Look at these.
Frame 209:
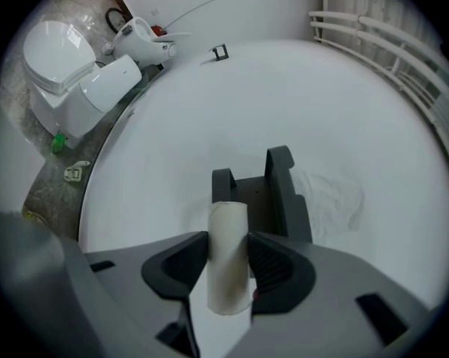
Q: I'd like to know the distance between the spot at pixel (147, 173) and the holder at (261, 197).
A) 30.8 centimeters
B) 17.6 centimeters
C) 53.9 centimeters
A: A
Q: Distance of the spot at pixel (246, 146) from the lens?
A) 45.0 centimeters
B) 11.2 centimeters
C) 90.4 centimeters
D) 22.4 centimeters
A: D
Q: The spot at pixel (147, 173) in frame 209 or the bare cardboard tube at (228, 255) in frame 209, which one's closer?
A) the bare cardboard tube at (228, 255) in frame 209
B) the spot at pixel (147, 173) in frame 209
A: A
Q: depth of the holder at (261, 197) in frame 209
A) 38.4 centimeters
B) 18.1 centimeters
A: B
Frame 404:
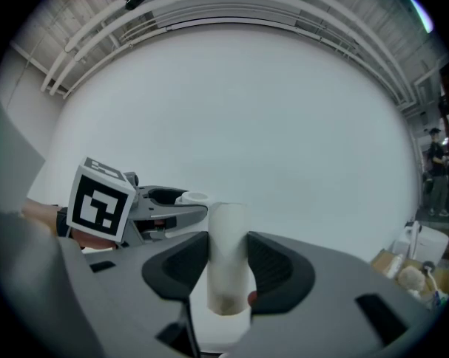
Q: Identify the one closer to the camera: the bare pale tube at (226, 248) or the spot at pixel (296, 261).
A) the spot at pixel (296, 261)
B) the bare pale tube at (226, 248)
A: A
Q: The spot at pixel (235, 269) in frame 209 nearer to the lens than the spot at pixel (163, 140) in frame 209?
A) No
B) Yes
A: B
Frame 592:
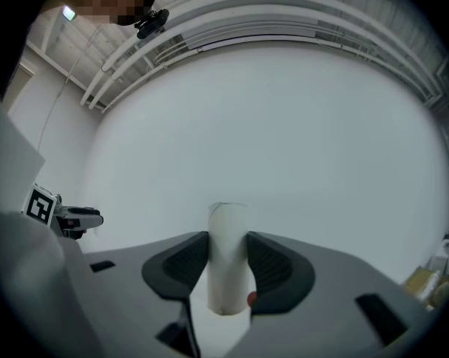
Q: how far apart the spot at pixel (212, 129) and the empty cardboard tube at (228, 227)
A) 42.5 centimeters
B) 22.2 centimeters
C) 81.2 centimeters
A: A
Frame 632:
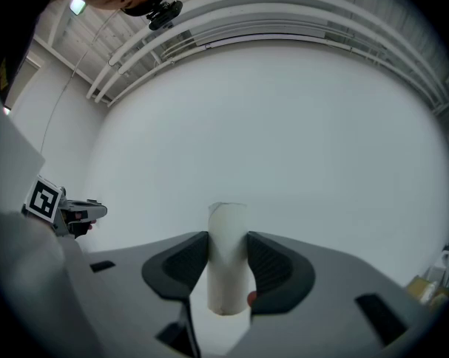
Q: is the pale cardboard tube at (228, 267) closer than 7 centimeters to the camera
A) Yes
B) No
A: B
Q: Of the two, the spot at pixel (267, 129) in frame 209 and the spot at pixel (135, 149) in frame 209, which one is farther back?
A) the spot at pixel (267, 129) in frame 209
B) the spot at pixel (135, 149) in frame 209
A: B
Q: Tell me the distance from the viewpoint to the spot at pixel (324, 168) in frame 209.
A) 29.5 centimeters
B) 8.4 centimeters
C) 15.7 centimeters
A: C
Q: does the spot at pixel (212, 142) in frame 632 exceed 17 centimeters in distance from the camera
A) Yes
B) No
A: A
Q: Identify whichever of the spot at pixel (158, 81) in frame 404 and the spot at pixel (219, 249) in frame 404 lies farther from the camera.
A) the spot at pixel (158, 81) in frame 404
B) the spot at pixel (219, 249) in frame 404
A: A
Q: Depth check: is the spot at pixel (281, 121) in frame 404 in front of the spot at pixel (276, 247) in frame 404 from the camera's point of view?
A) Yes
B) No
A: B
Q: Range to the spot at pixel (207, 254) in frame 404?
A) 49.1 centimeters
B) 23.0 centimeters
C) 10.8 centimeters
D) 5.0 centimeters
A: C
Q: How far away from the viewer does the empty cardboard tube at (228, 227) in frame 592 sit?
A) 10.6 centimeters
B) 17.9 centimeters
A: A
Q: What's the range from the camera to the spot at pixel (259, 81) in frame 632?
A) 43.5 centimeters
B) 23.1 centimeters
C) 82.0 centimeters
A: A
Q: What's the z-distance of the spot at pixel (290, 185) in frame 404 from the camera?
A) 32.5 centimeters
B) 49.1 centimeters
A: A
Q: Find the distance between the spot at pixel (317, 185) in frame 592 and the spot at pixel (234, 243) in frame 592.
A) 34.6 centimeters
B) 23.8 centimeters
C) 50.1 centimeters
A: A
